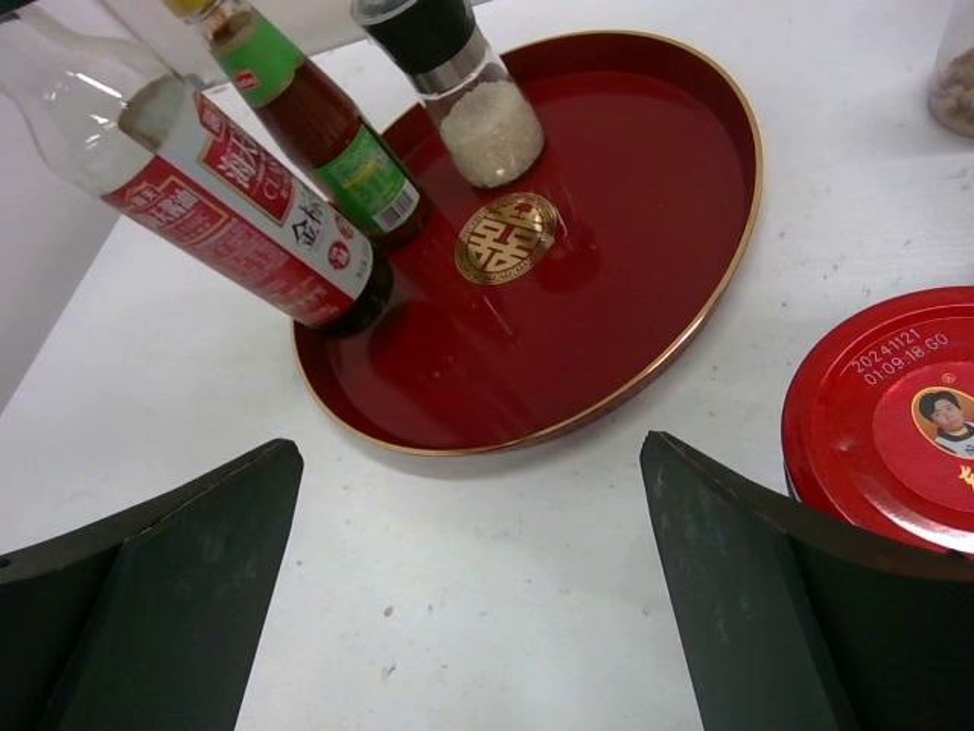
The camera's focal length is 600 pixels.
the gold emblem seen at column 509, row 235 grasp width: 6.9 cm
the gold emblem seen at column 509, row 235 distance from lens: 37.5 cm
camera proximity the red-capped jar vs the plate seen at column 509, row 341: The red-capped jar
